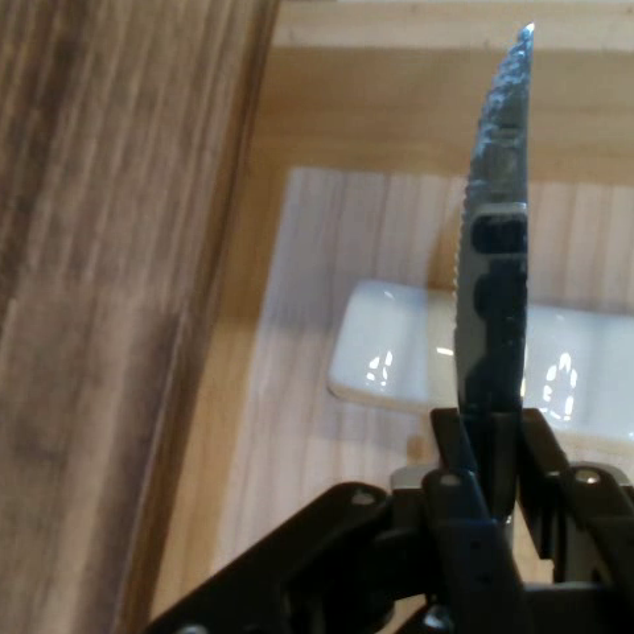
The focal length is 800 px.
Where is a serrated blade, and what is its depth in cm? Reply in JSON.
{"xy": [492, 267], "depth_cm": 15.8}
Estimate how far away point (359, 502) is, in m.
0.13
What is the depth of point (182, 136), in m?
0.21
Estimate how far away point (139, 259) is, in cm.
20.4
